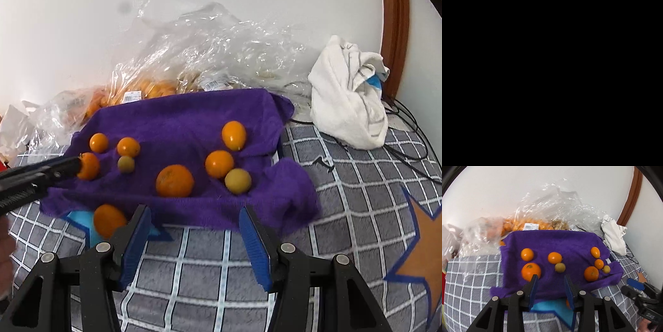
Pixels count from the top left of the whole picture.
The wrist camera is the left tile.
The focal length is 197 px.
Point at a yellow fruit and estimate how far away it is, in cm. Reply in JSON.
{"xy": [237, 180], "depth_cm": 19.3}
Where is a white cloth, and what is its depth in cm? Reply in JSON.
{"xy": [346, 101], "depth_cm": 18.7}
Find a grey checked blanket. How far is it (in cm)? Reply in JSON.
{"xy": [190, 261], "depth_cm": 16.8}
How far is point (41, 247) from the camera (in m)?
0.198
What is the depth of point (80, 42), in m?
0.379
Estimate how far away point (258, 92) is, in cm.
28.5
